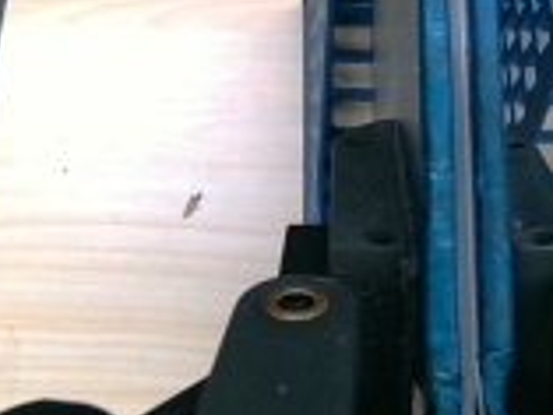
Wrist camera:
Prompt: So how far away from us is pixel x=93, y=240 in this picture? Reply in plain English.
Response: Pixel x=93, y=240 has a depth from the camera of 39.6 cm.

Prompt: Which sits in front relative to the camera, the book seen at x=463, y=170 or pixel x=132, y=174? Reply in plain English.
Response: Between pixel x=132, y=174 and the book seen at x=463, y=170, the nearer to the camera turns out to be the book seen at x=463, y=170.

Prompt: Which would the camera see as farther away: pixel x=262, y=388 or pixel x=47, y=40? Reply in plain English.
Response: Looking at pixel x=262, y=388 and pixel x=47, y=40, the one further back is pixel x=47, y=40.

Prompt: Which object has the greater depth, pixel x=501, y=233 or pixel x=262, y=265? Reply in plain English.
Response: Between pixel x=501, y=233 and pixel x=262, y=265, the more distant from the lens is pixel x=262, y=265.

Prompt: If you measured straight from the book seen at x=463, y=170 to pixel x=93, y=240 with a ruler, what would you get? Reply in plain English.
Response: In the real scene, the book seen at x=463, y=170 and pixel x=93, y=240 are separated by 33.4 cm, point to point.

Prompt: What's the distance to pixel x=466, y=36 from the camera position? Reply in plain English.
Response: The estimated depth of pixel x=466, y=36 from the camera is 8.3 cm.

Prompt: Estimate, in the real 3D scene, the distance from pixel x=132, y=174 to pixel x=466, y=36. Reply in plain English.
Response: The real-world distance between pixel x=132, y=174 and pixel x=466, y=36 is approximately 33.6 cm.

